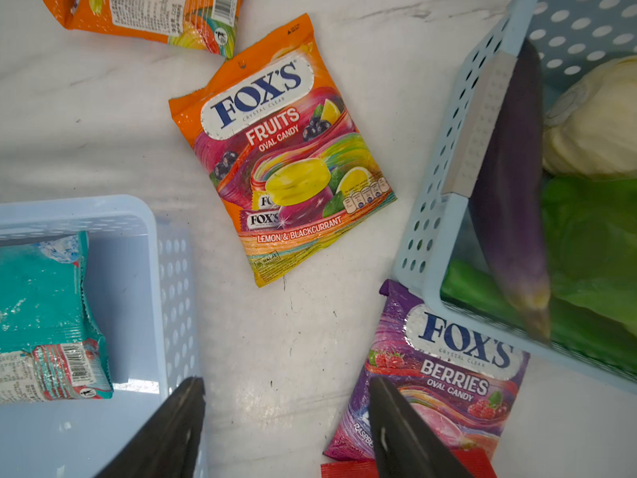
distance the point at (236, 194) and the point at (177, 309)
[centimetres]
9.1 centimetres
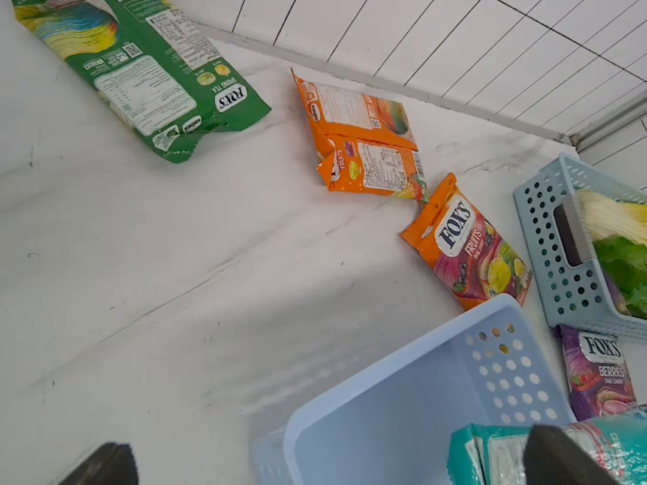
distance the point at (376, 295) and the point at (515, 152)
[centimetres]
41.1 centimetres
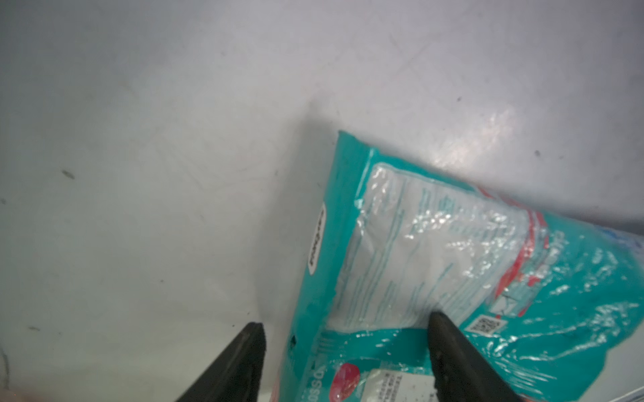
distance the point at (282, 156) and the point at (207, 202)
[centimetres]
3.0 centimetres
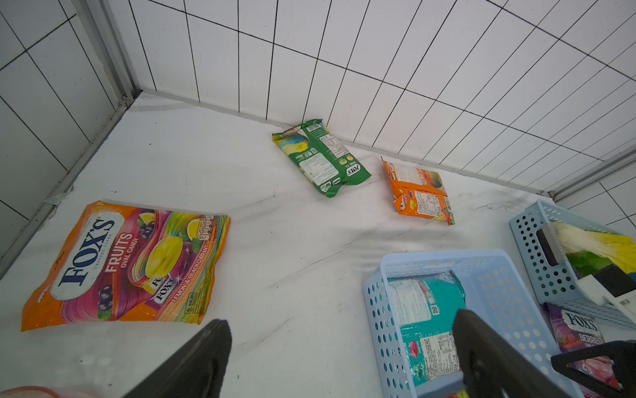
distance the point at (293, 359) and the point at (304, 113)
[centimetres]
41.5 centimetres
